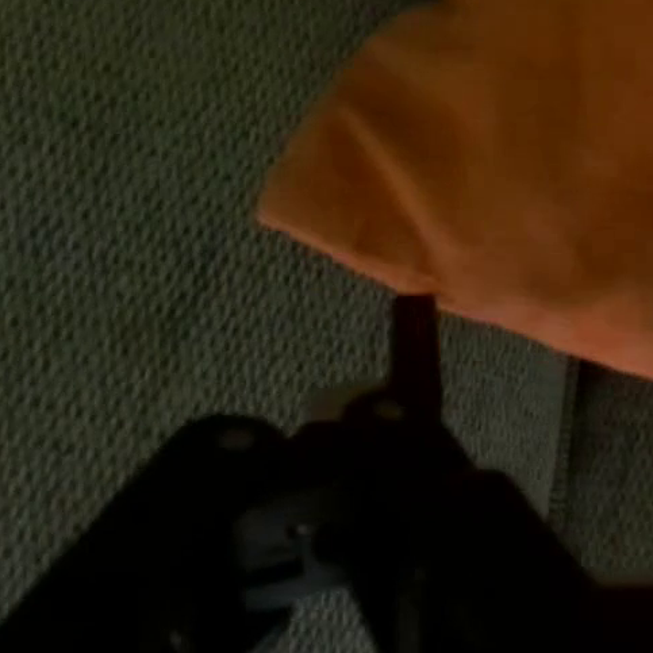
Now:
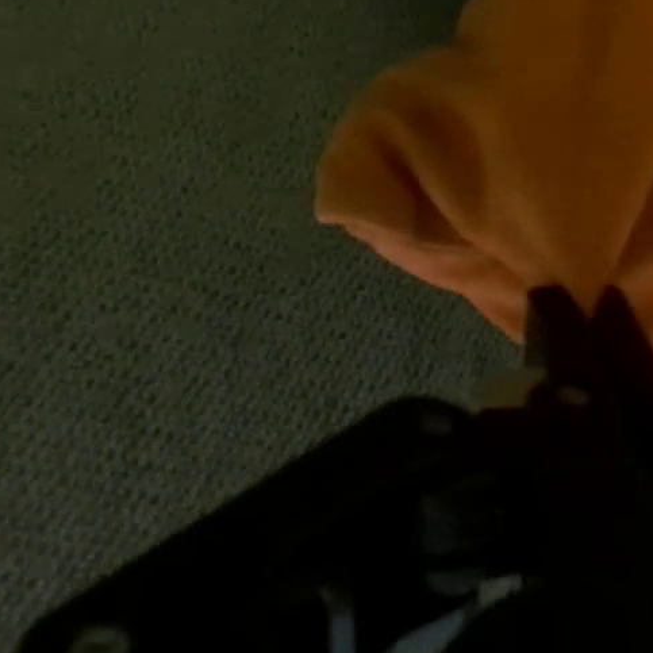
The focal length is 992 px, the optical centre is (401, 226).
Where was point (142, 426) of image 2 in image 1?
out of view
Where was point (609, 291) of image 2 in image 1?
moved
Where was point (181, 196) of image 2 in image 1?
[41, 7]
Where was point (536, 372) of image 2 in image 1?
on the gripper
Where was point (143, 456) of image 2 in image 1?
out of view
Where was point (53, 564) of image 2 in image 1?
out of view
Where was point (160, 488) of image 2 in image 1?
out of view
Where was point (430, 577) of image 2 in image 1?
on the gripper
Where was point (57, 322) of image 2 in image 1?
out of view
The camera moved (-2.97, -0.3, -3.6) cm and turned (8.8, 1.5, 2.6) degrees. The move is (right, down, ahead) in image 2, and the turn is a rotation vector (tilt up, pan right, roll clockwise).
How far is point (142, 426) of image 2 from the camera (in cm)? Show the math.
In image 1: out of view, so can't triangulate
Depth by eye ~ 23.1 cm
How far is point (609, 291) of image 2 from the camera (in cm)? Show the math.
In image 1: it moved, so can't triangulate
Depth by eye ~ 16.4 cm
